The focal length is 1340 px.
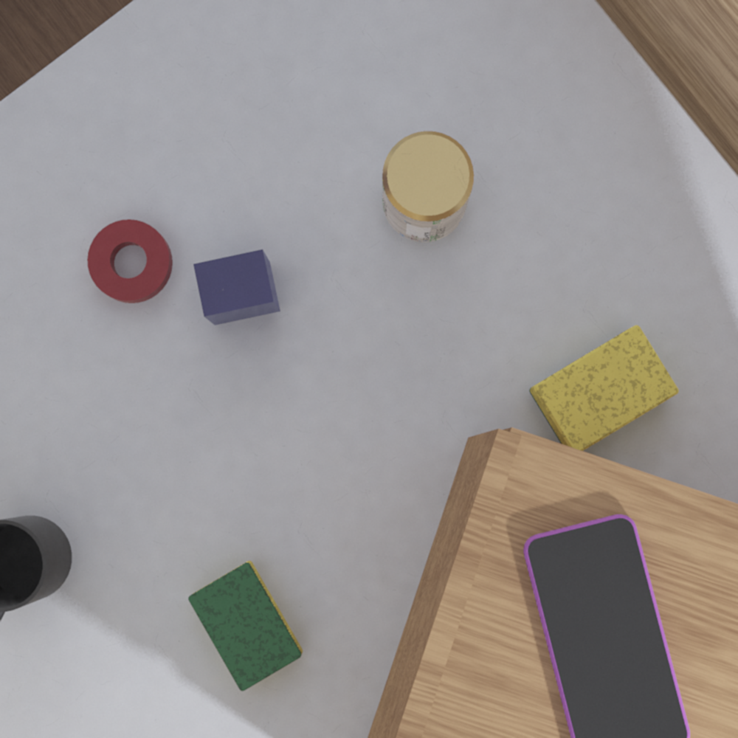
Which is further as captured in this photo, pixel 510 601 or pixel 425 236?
pixel 425 236

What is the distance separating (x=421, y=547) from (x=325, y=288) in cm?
24.1

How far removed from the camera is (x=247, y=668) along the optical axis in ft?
3.71

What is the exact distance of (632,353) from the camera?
44.57 inches

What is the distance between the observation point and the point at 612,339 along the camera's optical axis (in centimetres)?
113.4

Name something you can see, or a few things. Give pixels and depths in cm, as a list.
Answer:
- can (426,185): 107.4 cm

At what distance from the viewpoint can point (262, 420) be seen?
1.17m

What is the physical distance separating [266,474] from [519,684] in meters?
0.39

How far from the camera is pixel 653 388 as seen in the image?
1130mm

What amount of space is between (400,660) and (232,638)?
16.1 cm

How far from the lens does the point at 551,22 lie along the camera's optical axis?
1194 mm

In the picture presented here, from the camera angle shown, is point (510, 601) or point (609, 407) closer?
point (510, 601)

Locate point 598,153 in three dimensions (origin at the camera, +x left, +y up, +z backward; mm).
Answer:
(-204, 191, -1186)

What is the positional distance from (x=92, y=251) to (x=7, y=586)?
0.985 ft

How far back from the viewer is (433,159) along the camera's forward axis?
42.35 inches

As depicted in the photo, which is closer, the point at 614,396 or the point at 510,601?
the point at 510,601

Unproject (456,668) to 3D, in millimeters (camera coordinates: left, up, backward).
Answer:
(-55, -189, -843)

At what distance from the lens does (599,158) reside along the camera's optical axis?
1.19 meters
